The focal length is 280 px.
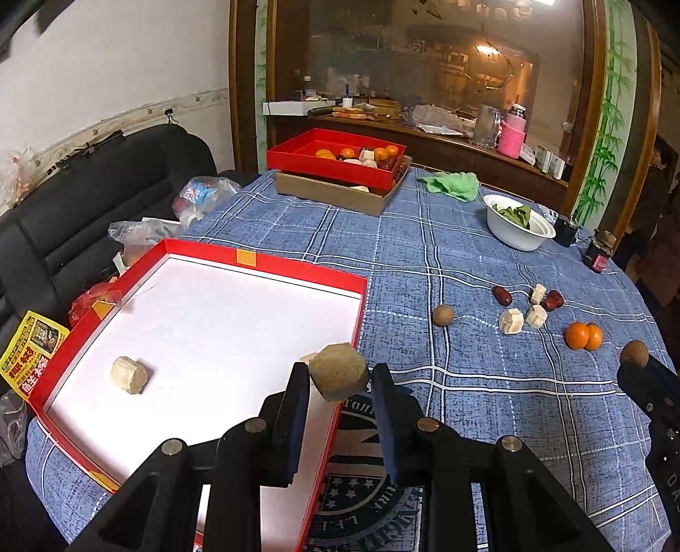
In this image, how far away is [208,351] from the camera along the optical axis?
8.72 inches

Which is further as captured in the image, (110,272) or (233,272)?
(110,272)

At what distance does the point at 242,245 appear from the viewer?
1.192ft

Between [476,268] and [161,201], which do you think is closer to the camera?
[476,268]

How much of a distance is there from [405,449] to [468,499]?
27 millimetres

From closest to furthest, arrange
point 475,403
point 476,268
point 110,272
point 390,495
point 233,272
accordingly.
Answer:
point 390,495 < point 475,403 < point 233,272 < point 476,268 < point 110,272

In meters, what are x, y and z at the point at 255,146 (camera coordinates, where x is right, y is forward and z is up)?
(-0.457, 1.365, 0.718)

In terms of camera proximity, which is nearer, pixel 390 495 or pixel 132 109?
pixel 390 495

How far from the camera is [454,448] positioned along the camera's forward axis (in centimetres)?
6.2

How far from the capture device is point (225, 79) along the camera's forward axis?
1.235 meters

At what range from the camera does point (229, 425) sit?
17.2 centimetres

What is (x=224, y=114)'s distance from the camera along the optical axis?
4.421 ft

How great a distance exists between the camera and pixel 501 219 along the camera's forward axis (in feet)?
1.342

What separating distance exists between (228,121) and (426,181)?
1367 millimetres

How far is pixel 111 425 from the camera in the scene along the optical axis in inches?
5.70

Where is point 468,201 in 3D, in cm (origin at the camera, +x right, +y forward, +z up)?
(28.6, 56.4, 17.2)

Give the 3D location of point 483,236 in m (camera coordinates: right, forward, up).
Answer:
(0.251, 0.442, 0.073)

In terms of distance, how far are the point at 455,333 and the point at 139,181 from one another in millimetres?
1167

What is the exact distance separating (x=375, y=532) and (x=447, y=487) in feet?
0.454

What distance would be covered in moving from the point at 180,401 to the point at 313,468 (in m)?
0.116

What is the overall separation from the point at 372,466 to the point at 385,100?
1182 millimetres

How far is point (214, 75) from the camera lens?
1160 millimetres

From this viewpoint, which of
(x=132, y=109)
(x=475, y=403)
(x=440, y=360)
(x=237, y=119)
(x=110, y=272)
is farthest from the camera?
(x=237, y=119)
